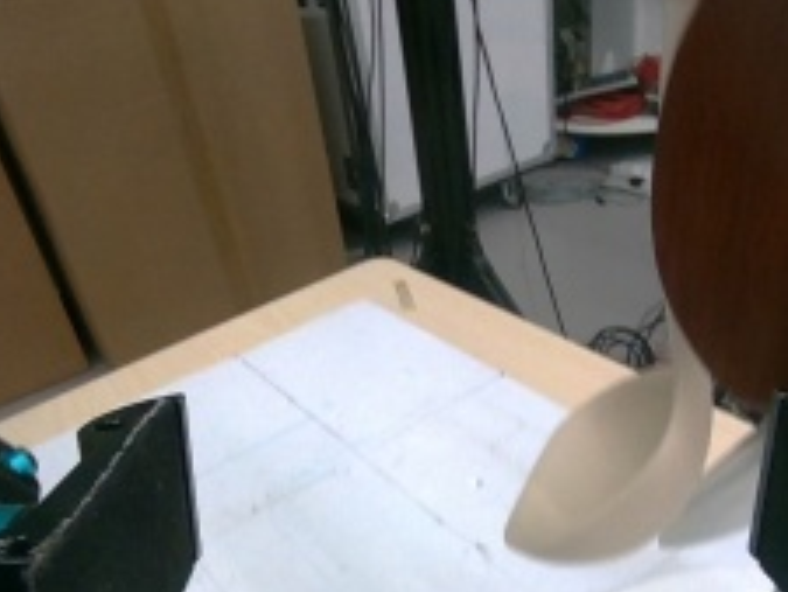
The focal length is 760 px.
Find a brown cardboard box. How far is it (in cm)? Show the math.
Location: (145, 82)
Opposite edges: (28, 184), (304, 65)
Apparent span = √((304 − 28)² + (184 − 65)²) = 301 px
Real span ≈ 73.2 cm
Distance from the camera = focal length × real span / apparent span = 760 × 73.2 / 301 = 184.8 cm
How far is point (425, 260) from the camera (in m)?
1.610
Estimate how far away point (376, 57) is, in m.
1.705
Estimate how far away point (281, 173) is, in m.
2.009
